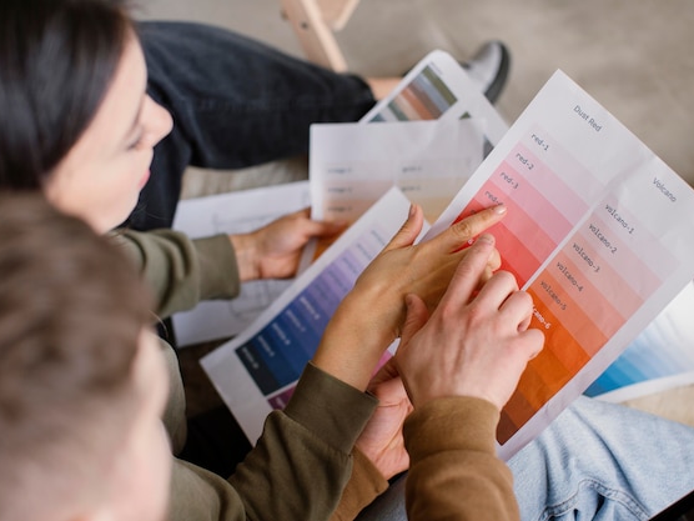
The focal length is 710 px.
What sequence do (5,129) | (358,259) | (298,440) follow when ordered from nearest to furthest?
(5,129)
(298,440)
(358,259)

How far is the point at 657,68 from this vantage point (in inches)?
43.2

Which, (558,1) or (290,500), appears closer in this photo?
(290,500)

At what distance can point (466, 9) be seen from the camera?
3.90 ft

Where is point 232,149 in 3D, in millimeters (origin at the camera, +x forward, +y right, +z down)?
(847, -136, -132)

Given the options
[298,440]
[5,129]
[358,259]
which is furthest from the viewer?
[358,259]

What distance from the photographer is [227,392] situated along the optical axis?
0.71 metres

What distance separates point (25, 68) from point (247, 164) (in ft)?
1.54

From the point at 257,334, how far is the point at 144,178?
0.71 feet

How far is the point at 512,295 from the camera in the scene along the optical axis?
1.58ft

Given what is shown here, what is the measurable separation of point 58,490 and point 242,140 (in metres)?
0.59

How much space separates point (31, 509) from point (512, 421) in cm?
35

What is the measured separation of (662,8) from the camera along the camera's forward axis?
1.15 meters

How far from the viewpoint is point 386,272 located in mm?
534

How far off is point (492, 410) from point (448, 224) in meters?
0.16

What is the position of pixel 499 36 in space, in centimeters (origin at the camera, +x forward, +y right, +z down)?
(115, 25, -36)

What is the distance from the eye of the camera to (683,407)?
0.72 meters

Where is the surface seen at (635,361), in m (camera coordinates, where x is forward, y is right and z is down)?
(0.70, 0.29, 0.10)

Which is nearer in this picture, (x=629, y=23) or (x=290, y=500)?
(x=290, y=500)

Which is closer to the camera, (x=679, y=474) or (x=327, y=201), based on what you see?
(x=679, y=474)

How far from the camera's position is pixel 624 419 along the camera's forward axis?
62cm

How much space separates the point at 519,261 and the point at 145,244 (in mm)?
362

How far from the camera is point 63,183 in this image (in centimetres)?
46
